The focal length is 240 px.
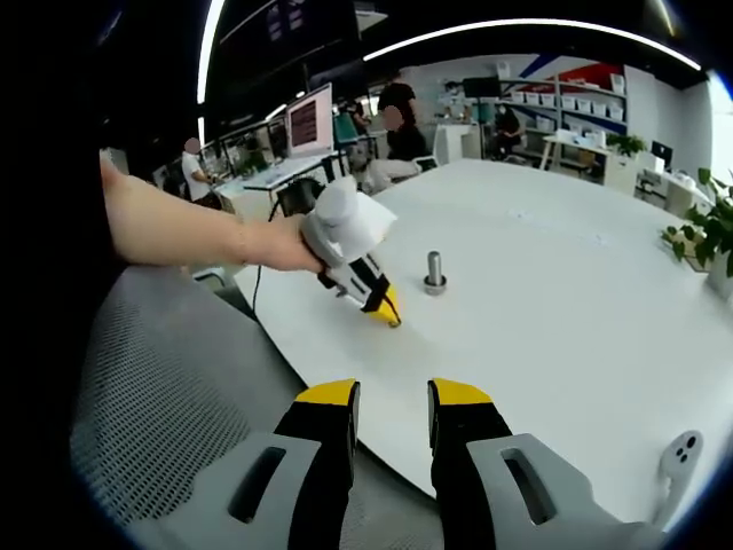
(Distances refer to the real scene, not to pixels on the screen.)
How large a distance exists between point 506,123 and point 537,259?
4925 millimetres

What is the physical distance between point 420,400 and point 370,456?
3.43 inches

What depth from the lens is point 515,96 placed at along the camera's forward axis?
3628 millimetres

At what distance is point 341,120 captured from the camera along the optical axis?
171.3 cm

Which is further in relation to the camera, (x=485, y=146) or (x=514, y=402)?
(x=485, y=146)

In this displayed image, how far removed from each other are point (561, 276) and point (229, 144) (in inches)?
210.03

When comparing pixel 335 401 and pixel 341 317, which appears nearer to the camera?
pixel 335 401

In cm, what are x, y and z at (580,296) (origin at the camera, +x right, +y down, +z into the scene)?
(33.3, 3.6, 30.7)

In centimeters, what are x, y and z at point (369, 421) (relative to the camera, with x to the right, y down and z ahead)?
(-1.4, 16.5, 23.7)

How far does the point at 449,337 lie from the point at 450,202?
48.2 centimetres

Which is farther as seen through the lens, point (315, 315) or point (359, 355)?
point (315, 315)

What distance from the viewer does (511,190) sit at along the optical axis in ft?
2.294

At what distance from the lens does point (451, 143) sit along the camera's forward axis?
3376 millimetres

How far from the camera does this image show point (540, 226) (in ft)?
1.628

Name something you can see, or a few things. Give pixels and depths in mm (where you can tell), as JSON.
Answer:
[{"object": "stud", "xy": [435, 273], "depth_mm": 358}, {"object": "grey mesh chair", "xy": [160, 390]}]

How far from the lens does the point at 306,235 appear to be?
0.236 m

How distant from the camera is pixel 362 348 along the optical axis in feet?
1.061

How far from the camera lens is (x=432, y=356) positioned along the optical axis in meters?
0.293
